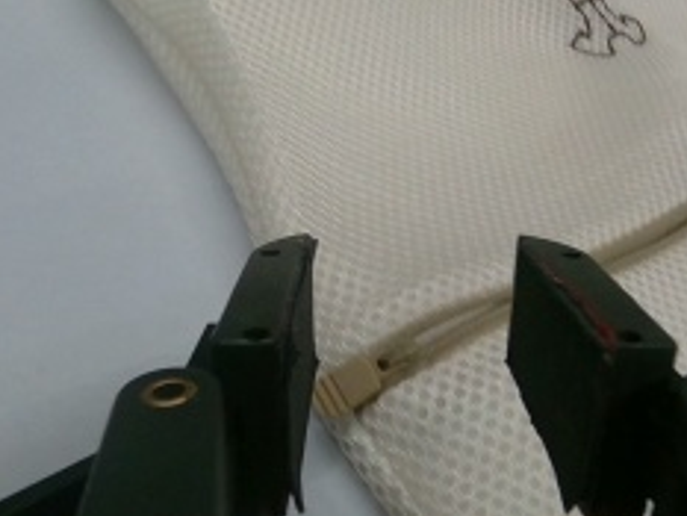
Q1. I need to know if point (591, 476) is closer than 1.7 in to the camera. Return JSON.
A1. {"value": false}

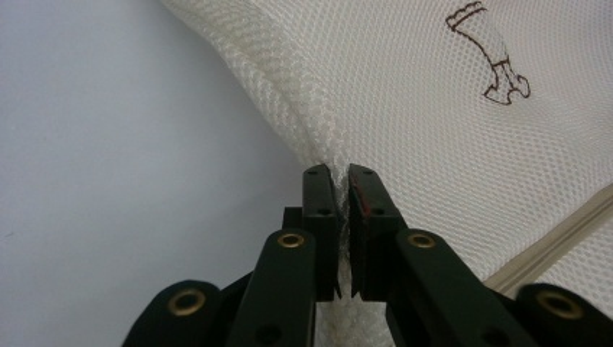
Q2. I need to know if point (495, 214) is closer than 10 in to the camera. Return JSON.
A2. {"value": true}

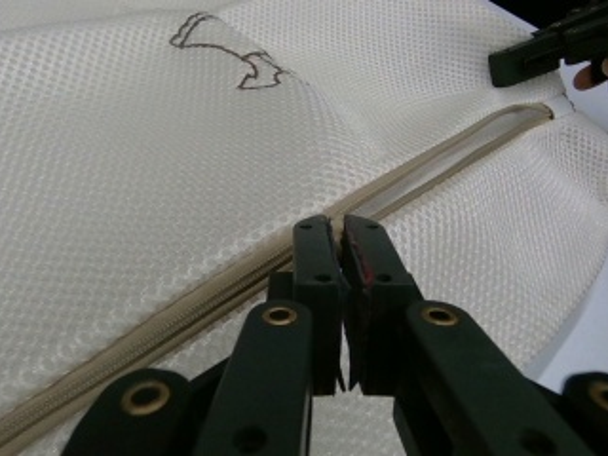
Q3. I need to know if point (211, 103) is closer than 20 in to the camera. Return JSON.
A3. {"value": true}

